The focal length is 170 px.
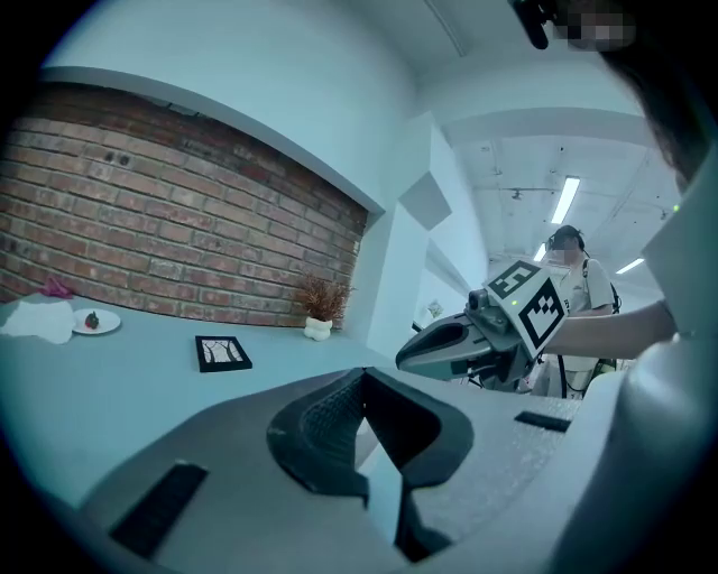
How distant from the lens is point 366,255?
2.911ft

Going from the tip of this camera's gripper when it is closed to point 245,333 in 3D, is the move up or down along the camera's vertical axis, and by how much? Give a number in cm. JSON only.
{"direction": "down", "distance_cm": 10.6}

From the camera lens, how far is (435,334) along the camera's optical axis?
0.210 m

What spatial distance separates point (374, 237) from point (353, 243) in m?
0.115

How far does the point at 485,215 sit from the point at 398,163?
3093mm

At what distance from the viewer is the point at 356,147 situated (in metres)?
0.643

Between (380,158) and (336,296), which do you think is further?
(380,158)

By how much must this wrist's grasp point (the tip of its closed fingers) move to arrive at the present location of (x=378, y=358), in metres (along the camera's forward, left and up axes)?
(0.513, -0.061, -0.227)

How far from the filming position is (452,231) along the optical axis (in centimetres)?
163.2

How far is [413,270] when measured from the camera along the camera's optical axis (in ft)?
3.257

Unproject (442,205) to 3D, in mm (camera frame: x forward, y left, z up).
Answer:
(916, -497, 487)

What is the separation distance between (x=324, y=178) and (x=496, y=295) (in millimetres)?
757

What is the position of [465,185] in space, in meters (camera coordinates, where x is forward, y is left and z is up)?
(1.942, -1.453, 1.400)

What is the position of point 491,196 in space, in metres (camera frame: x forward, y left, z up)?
(2.262, -2.230, 1.517)

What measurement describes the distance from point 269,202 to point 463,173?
2571mm

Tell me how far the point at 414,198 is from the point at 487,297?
2.711 feet

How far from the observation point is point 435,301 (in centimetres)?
162.1

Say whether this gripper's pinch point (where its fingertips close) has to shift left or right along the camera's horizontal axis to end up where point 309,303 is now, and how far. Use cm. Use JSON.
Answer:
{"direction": "left", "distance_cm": 19.7}

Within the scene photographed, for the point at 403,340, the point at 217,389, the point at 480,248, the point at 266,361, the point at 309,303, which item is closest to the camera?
the point at 217,389

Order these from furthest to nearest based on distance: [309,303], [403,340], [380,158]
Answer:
[403,340]
[380,158]
[309,303]

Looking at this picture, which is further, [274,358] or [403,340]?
[403,340]

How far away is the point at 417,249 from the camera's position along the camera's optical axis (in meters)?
1.003

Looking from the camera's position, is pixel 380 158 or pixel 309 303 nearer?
pixel 309 303

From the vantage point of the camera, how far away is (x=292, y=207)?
633 millimetres

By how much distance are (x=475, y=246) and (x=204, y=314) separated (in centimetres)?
330.9

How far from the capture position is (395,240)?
33.01 inches

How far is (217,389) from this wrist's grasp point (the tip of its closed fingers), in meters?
0.311
